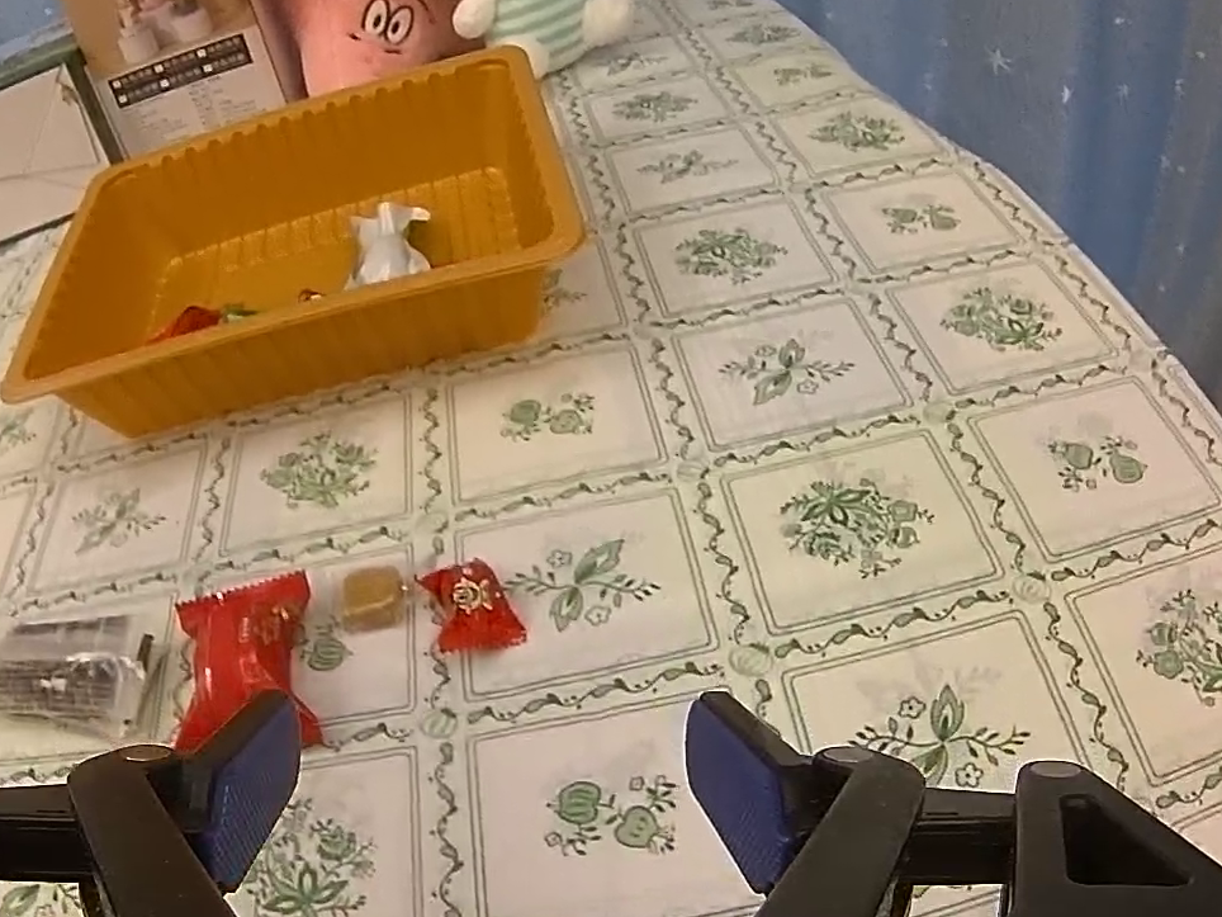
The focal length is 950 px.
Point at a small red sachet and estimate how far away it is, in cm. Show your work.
Position in the image: (478, 622)
Opposite edges: (461, 565), (483, 649)
Size in pixels = sqrt((483 - 461)**2 + (649 - 565)**2) = 87 px
Real size ~ 2.9 cm
Depth = focal length * real size / size in pixels = 950 * 2.9 / 87 = 31.7 cm
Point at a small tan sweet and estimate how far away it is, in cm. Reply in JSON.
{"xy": [372, 592], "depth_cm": 33.2}
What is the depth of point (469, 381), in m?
0.41
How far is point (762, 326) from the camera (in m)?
0.40
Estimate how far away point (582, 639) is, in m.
0.31
